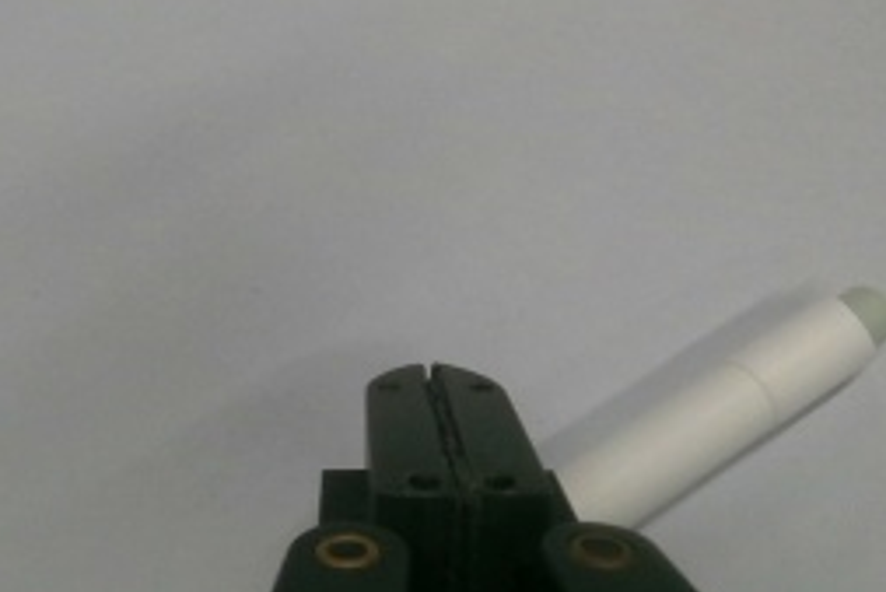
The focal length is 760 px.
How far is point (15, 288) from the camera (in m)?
0.13
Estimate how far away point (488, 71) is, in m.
0.15
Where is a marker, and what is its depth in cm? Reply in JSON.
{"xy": [730, 401], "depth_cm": 11.8}
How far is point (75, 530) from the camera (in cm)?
11.9
